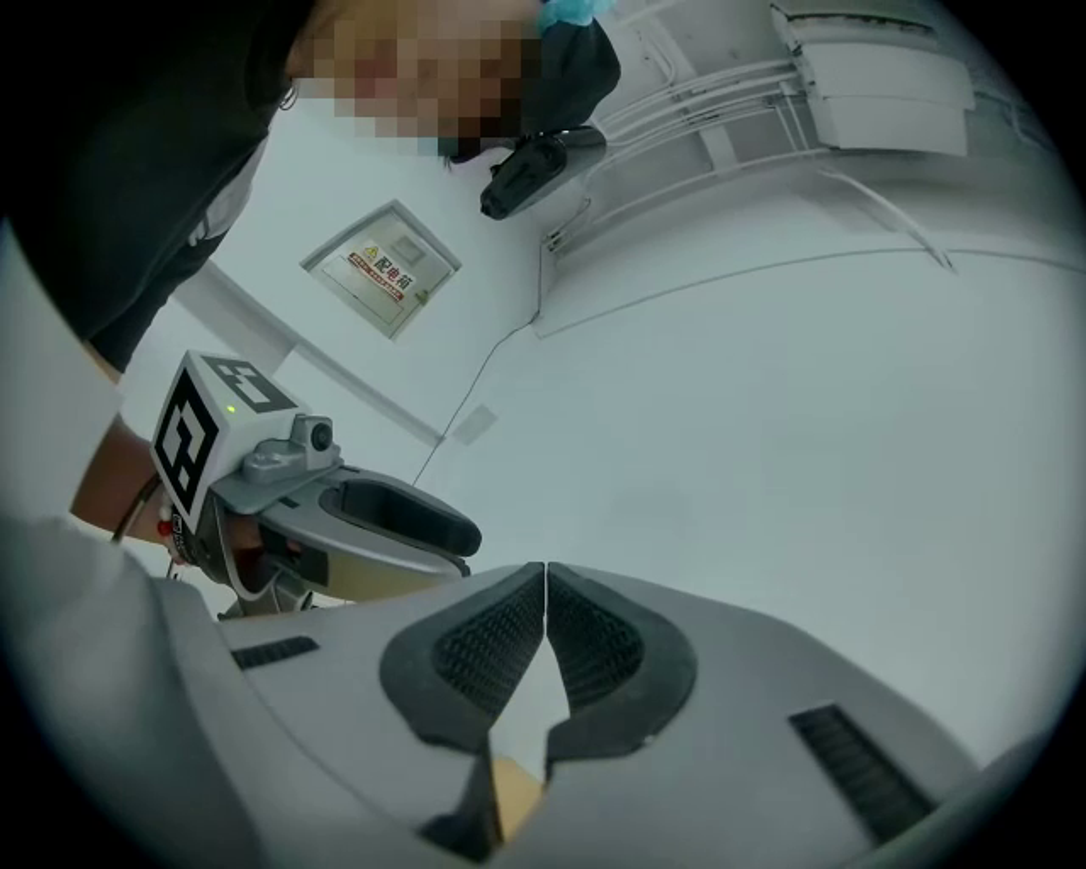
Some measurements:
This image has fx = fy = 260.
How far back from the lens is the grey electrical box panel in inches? 34.5 inches.
